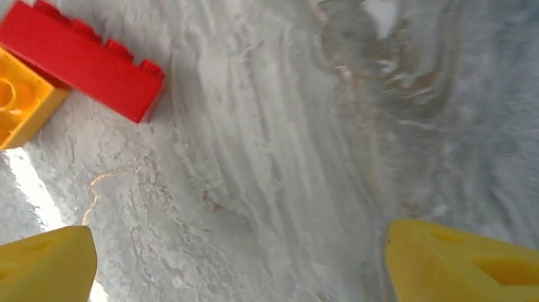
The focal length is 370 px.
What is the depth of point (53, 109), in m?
0.16
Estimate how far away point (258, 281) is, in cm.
17.5
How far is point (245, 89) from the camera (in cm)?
17.9
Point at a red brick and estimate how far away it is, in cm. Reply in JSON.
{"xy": [83, 60], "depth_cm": 14.0}
